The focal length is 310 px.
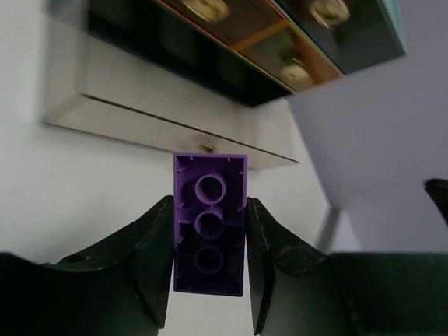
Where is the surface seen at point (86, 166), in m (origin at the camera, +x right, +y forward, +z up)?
(-0.126, 0.276, 0.002)

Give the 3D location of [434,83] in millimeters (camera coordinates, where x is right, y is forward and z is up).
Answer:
(396, 569, 158)

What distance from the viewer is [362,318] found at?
1.24 inches

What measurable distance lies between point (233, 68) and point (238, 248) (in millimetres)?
298

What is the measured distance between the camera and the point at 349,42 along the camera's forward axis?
34.1cm

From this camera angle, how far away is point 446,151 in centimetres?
61.7

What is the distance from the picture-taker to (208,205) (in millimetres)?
134

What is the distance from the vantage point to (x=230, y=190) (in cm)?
13.3

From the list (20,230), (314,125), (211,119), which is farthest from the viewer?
(314,125)

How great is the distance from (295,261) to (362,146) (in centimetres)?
69.0

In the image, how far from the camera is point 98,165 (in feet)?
0.94

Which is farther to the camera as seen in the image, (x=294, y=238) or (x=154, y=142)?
(x=154, y=142)

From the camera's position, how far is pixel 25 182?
9.27 inches

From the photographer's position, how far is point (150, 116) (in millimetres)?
258

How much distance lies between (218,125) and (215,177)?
316 mm

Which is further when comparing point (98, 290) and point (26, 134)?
point (26, 134)

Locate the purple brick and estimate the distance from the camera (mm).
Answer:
(210, 222), 135 mm

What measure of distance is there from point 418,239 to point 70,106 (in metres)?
0.81
